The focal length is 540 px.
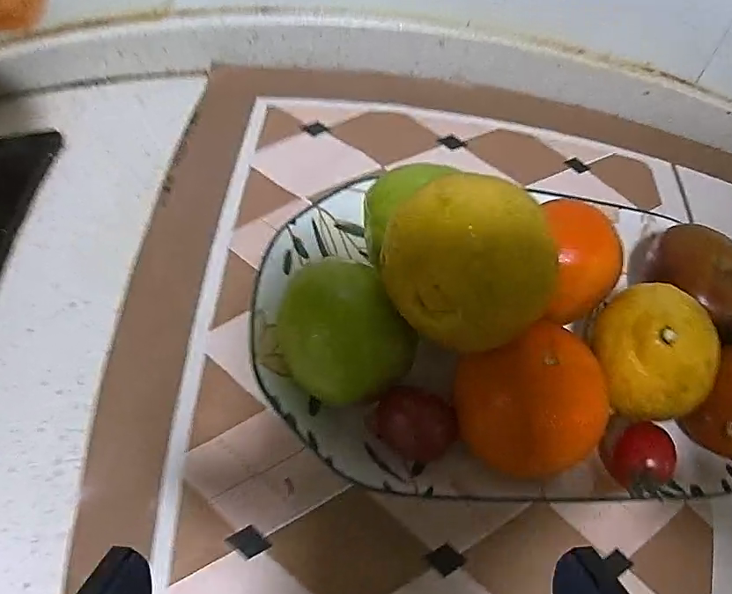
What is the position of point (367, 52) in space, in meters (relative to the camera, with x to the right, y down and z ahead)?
(0.002, -0.167, 0.339)

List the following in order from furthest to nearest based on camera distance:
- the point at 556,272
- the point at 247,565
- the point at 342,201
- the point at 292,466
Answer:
the point at 342,201 → the point at 292,466 → the point at 247,565 → the point at 556,272

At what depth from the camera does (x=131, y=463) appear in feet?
0.709

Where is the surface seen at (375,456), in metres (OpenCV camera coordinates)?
(0.004, 0.064, 0.209)

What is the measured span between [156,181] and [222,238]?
65mm

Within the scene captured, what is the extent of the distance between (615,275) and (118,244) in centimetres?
24.9

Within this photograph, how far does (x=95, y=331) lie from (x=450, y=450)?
7.15 inches

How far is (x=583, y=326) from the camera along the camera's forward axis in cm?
22.3

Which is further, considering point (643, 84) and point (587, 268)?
point (643, 84)

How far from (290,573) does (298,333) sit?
0.099 meters

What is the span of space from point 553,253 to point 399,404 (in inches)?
3.16

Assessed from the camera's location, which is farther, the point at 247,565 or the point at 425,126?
the point at 425,126

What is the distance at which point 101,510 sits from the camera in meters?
0.204

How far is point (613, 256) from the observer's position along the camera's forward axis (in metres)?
0.213

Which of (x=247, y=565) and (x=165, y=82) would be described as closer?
(x=247, y=565)

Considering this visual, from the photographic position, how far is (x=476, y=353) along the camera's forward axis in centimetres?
19.9

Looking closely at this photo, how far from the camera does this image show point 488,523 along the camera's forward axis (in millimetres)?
213

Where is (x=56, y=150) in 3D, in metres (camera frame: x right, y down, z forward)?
(-0.204, -0.109, 0.313)

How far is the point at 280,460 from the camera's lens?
22.1 cm

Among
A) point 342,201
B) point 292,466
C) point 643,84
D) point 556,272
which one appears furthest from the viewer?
point 643,84

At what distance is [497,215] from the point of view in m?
0.168

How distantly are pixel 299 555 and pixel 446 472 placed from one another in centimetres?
7.0

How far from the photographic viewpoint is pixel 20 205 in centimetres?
28.6
